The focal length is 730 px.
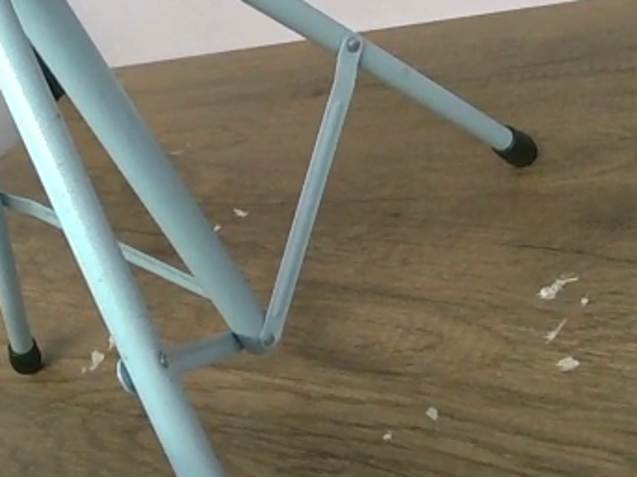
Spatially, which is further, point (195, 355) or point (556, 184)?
point (556, 184)

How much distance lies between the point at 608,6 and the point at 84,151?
47.6cm

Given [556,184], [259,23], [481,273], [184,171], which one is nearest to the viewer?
[481,273]

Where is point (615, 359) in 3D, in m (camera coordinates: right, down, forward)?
(0.129, 0.052, 0.318)

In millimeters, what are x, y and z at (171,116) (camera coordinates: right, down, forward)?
(-138, -115, 676)

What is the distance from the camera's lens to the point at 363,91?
0.571 metres

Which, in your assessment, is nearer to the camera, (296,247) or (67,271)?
(296,247)

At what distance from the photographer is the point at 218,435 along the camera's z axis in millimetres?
371

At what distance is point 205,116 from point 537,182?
0.334 meters

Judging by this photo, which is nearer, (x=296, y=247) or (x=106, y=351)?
(x=296, y=247)

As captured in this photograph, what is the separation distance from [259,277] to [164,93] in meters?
0.341

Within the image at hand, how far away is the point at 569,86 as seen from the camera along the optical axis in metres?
0.475

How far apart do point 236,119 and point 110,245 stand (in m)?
0.420

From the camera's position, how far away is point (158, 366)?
0.214 m

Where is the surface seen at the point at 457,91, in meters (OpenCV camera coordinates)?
(0.099, -0.104, 0.520)

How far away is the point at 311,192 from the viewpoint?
13.40 inches

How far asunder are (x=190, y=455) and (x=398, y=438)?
0.455ft

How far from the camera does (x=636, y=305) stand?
33.4cm

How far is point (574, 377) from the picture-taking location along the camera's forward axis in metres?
0.319

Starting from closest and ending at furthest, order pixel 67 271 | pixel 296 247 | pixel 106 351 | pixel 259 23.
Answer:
pixel 296 247 < pixel 106 351 < pixel 67 271 < pixel 259 23

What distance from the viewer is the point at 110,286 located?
0.693 ft

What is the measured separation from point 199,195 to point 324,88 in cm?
14.2

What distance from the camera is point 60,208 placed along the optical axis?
211 mm
